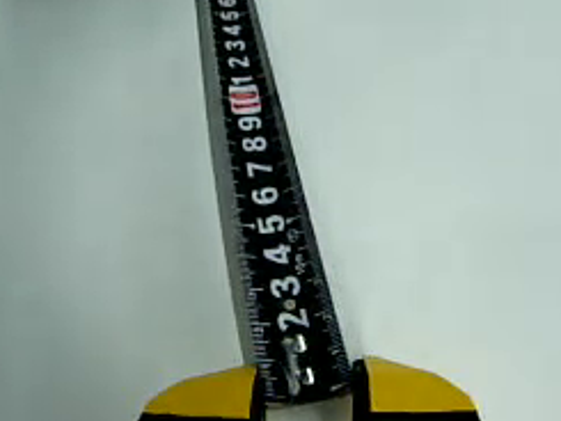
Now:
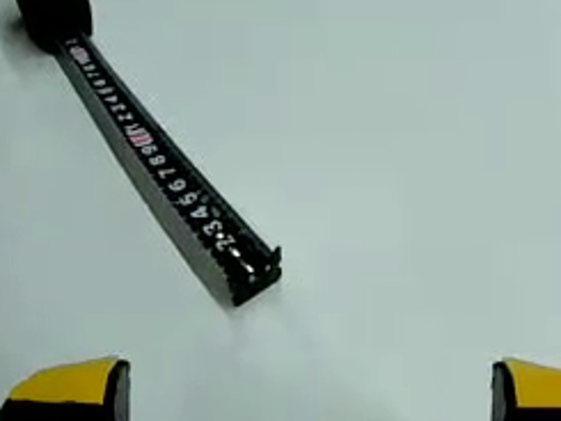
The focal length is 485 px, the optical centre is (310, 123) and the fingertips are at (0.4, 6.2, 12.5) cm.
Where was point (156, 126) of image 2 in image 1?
[272, 89]
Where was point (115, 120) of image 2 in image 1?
[223, 64]
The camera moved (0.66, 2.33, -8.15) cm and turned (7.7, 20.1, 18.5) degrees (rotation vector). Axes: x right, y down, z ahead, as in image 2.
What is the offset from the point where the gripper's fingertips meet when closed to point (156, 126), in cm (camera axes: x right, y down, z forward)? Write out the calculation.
In image 1: (272, 89)
Lens distortion: small
Without the rotation = (272, 89) rotated by (-7.7, -20.1, -18.5) degrees = (92, 198)
Parallax in y = 198 − 126 = 72 px
Pixels from centre = 198 − 123 = 75 px
Depth = (focal length × move down − pixels from centre × move ahead) ÷ parallax = (485 × 2.33 − 75 × (-8.15)) ÷ 72 = (1130.05 − (-611.25)) ÷ 72 = 1741.3 ÷ 72 = 24.2 cm
Right of the camera ≈ -7.9 cm
Down from the camera ≈ 0.2 cm
Offset = (right, down, depth) − fingertips = (-7.9, 0.2, 24.2) − (0.4, 6.2, 12.5) = (-8.3, -6.0, 11.7) cm
Would closing now pinch that exact spot? no
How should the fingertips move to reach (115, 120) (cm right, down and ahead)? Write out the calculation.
In image 1: (223, 64)
Lens distortion: too large to triangulate
Estimated depth ≈ 24.8 cm
Right of the camera ≈ -10.5 cm
Down from the camera ≈ -0.2 cm
Offset = (right, down, depth) − fingertips = (-10.5, -0.2, 24.8) − (0.4, 6.2, 12.5) = (-10.9, -6.4, 12.3) cm
Would closing now pinch that exact spot? no
